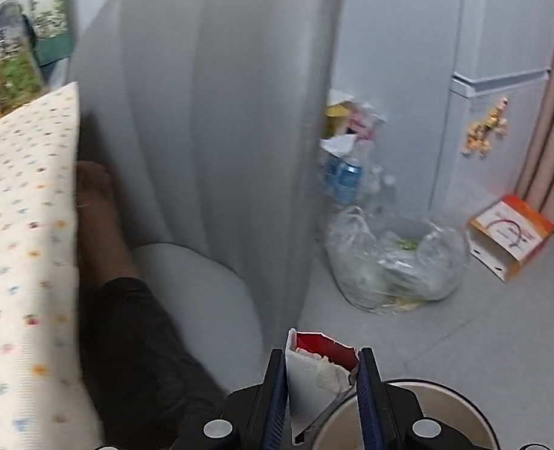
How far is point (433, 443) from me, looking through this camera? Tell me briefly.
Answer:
Somewhere near 62 millimeters.
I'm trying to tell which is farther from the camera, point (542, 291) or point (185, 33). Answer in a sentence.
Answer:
It's point (542, 291).
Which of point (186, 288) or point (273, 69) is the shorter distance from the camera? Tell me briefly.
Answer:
Going with point (273, 69).
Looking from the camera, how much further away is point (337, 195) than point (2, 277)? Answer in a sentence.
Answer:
The gap is 773 millimeters.
